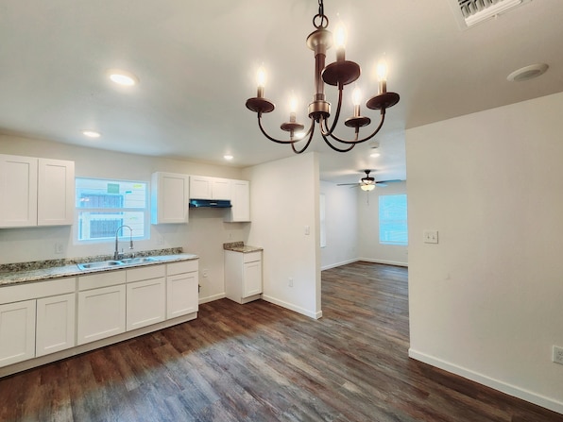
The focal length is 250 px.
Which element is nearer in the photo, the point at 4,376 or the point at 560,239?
the point at 560,239

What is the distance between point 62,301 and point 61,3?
2.78 meters

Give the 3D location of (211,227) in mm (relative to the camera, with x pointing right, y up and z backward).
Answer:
(-1283, -310, -4568)

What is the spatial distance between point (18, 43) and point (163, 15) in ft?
2.95

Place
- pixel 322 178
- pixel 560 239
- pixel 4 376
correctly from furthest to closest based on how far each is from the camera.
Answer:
pixel 322 178
pixel 4 376
pixel 560 239

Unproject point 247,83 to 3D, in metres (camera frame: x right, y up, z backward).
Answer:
(-0.24, 0.91, -1.78)

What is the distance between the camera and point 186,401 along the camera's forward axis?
2.07m

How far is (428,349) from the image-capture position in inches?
99.5

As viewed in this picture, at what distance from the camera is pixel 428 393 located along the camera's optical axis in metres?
2.10

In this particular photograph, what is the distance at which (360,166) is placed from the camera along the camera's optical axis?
16.0 ft

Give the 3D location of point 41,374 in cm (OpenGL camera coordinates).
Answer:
(-234, -160, -248)

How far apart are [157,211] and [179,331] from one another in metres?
1.72

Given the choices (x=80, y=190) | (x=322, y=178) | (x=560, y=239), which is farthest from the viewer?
(x=322, y=178)

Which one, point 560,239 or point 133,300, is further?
point 133,300

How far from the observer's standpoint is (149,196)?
12.9 feet

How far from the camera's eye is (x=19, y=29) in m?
1.29

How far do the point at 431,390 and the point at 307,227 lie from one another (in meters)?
2.28

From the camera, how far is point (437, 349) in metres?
2.47

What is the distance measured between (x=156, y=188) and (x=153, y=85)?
2197 mm

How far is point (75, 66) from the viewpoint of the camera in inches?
62.9

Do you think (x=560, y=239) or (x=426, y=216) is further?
(x=426, y=216)

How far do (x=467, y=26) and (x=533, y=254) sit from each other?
1.87 metres

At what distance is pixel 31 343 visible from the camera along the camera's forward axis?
251 cm
